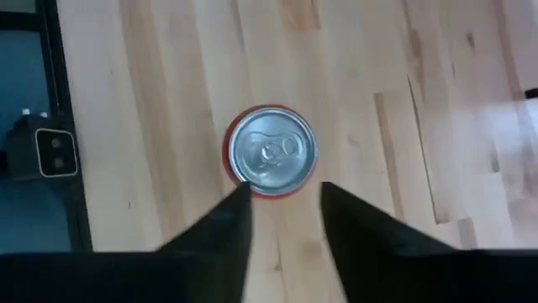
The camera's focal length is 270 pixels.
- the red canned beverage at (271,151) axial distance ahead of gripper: 6 cm
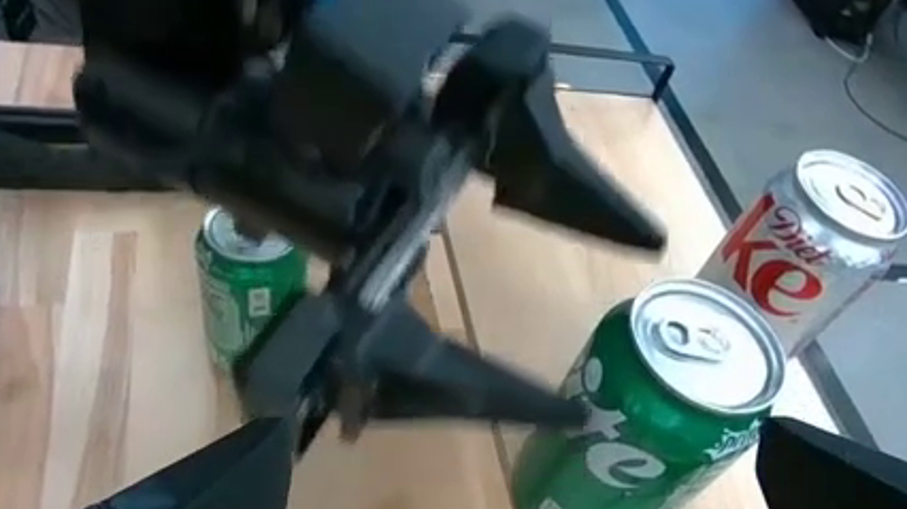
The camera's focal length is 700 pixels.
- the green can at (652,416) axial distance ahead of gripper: 10 cm
